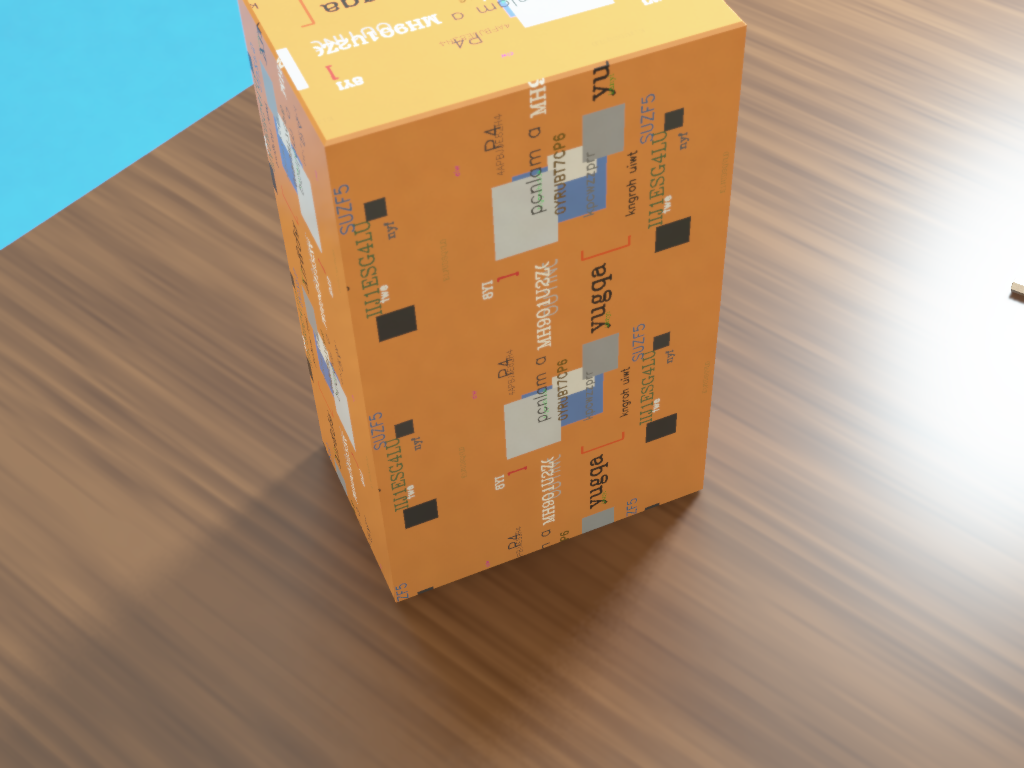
Measured in 3D, the distance from the box @ 502,257 to the spot at 646,13 is 2.4 inches.
The box @ 502,257 sits 13.3 inches from the camera.
Going straight from the spot at 677,115 to the spot at 349,234 covers 3.0 inches.
